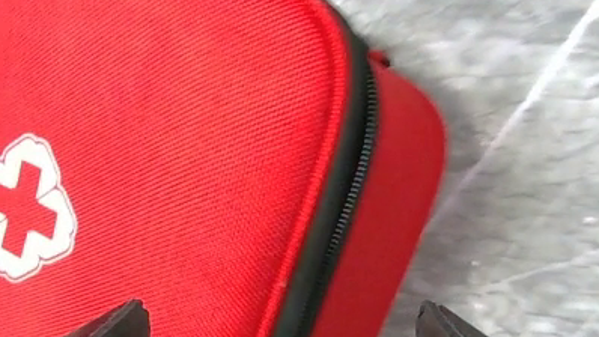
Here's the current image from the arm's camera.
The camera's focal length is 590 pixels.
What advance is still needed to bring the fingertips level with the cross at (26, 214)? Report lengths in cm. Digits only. 7.8
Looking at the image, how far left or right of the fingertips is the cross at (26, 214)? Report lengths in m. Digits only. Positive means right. -0.107
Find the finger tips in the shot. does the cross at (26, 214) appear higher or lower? higher
